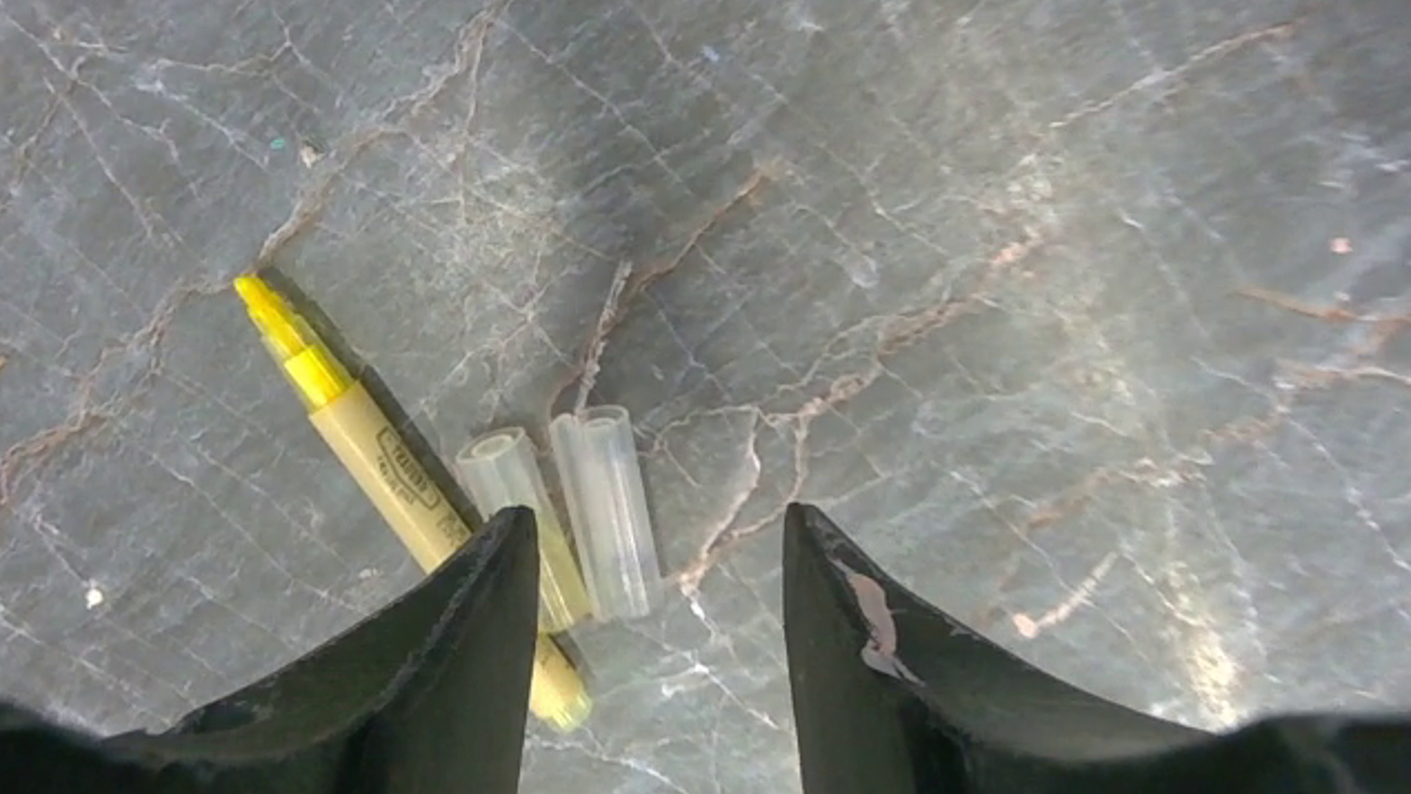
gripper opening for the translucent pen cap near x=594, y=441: 14 millimetres
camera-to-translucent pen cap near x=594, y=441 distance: 172 millimetres
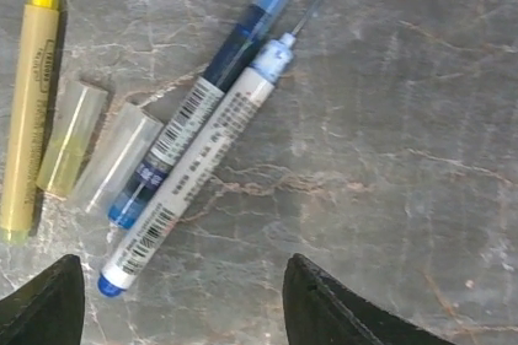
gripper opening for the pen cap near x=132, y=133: 15 millimetres
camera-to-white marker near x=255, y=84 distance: 169 millimetres
